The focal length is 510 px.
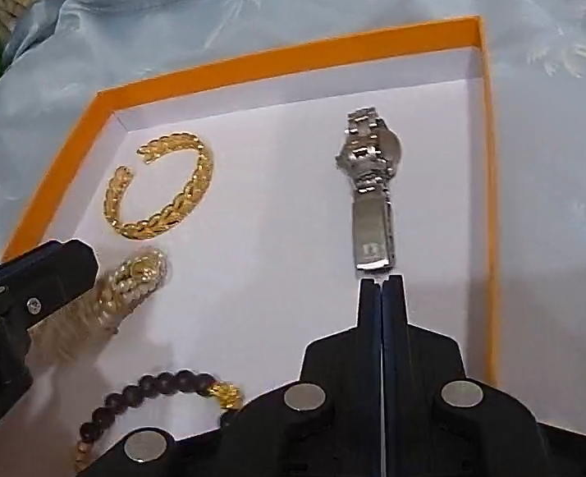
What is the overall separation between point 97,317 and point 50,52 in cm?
29.2

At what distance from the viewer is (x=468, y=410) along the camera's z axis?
75mm

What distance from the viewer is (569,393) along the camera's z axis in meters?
0.119

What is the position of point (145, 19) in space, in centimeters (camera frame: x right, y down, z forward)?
(-11.0, -15.1, 32.9)

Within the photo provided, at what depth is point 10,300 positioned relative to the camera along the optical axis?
135mm

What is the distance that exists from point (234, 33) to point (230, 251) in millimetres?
148

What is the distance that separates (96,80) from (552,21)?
0.296m

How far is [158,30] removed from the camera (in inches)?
12.53

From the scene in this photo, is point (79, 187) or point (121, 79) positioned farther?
point (121, 79)

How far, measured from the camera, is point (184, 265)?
20.5 cm

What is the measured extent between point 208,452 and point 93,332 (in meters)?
0.142

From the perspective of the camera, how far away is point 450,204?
0.555 feet

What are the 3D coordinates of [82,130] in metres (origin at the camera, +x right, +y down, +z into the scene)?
(-0.116, -0.054, 0.255)

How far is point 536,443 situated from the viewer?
6.5 centimetres

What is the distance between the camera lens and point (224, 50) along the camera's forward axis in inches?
11.08

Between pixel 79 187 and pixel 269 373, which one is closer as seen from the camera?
pixel 269 373

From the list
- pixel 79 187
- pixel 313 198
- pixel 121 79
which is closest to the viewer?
pixel 313 198
